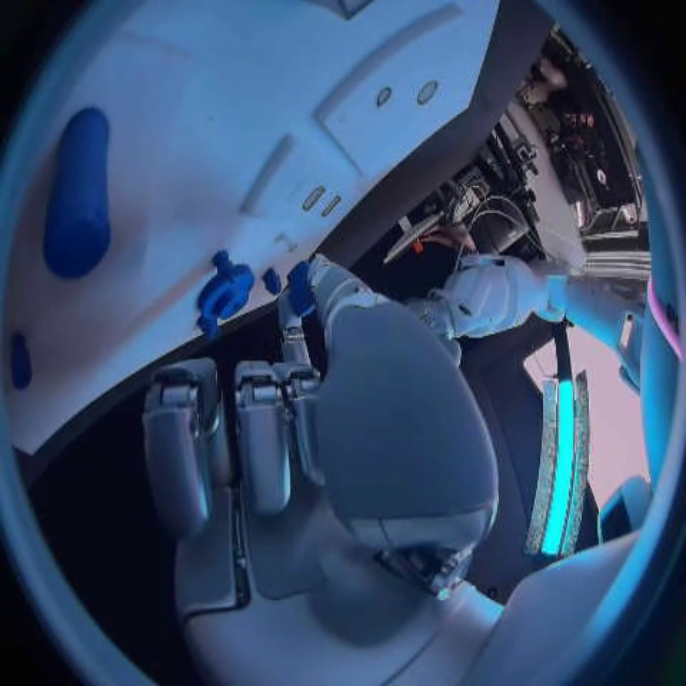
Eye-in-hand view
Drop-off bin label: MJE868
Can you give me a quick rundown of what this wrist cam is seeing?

A grey robot hand with jointed fingers fills the lower middle of the view, next to a pale surface with several blue parts on it. Another robot arm is on the right near a glowing cyan strip, with cluttered equipment and cables behind it. The whole view is a round fisheye image with a dark border.

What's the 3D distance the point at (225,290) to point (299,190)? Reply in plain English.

Somewhere around 95 mm.

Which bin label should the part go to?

It should go to the bin labelled MJE868.

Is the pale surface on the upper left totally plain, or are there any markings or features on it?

It's not plain, it has a few oval or slot-shaped features and some faint raised or recessed outlines.

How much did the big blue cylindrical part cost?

Can't tell, the photo doesn't show what it cost.

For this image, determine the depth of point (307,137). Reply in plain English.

93 mm from the camera.

